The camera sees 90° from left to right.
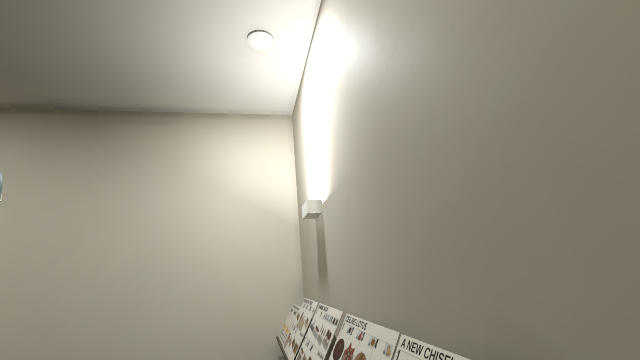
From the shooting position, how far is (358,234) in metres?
1.20

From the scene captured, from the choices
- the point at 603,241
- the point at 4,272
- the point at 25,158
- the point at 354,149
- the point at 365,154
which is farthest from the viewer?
the point at 25,158

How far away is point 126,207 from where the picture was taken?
2385mm

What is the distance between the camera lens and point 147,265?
2.30 m

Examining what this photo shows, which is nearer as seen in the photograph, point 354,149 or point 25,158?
point 354,149

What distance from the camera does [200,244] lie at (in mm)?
2416

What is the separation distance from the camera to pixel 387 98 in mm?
924

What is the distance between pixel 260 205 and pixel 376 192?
171.4cm

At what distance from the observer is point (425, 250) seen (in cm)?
74.2

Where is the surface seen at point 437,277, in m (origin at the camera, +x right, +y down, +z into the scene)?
(0.255, 0.211, 0.697)

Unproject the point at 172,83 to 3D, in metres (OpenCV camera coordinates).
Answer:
(-1.048, -0.686, 2.284)

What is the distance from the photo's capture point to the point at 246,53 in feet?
6.71

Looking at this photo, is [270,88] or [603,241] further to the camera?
[270,88]

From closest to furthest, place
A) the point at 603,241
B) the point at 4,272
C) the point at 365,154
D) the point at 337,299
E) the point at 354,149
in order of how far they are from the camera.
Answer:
the point at 603,241 → the point at 365,154 → the point at 354,149 → the point at 337,299 → the point at 4,272

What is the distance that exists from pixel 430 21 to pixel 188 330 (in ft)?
7.80

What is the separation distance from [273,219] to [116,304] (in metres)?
1.21

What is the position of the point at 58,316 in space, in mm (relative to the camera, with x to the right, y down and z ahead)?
(-1718, 897, 2112)

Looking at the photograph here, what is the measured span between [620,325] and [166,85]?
2.56 meters

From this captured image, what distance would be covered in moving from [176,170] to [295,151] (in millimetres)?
956

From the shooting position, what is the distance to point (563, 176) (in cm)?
41.4

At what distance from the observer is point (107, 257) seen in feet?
7.44

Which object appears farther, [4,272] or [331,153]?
[4,272]

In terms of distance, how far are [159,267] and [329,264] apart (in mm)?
1395
